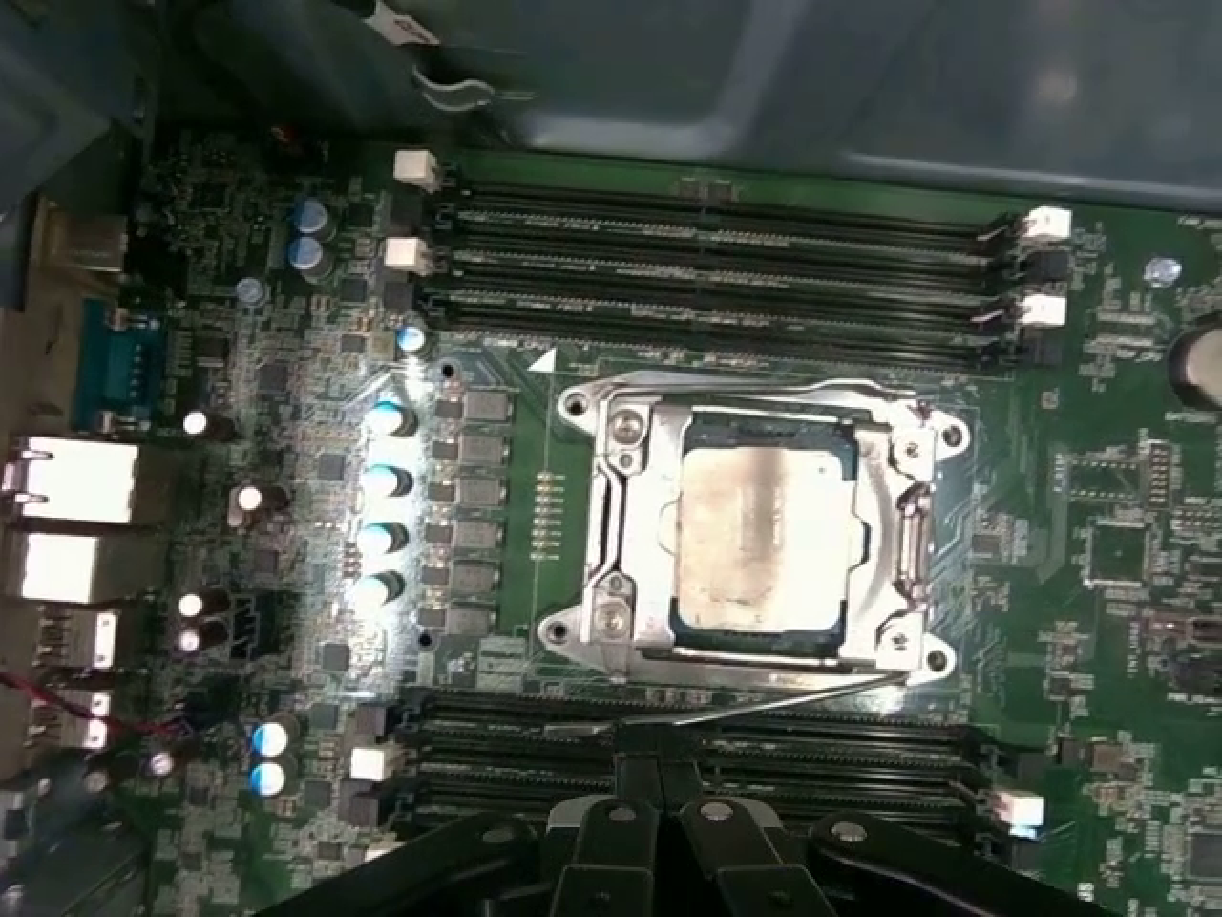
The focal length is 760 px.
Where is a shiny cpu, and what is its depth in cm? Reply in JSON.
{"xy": [766, 528], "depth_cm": 18.1}
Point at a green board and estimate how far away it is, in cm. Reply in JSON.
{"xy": [1106, 480], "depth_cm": 19.2}
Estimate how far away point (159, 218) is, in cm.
18.4
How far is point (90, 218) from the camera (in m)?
0.162
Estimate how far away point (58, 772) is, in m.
0.171
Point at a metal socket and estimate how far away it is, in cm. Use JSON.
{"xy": [608, 543], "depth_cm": 18.3}
